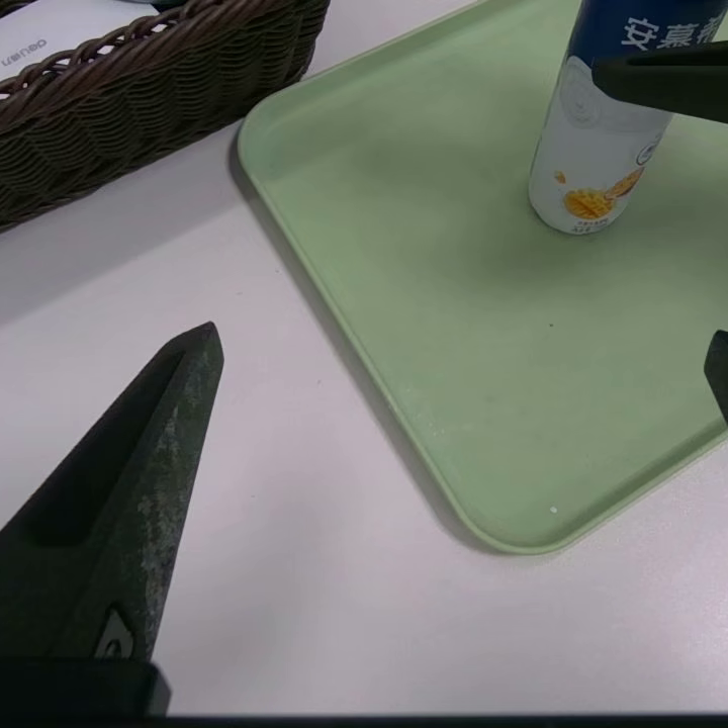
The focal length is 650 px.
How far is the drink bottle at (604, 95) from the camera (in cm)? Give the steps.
Real span: about 4.7 cm
Opposite edges: (559, 72), (667, 127)
Apparent span = sqrt((667 - 559)^2 + (127 - 72)^2) = 121 px
Depth = focal length * real span / apparent span = 650 * 4.7 / 121 = 25.2 cm
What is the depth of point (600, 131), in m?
0.253
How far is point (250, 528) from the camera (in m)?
0.284
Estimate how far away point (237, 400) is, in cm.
30.4
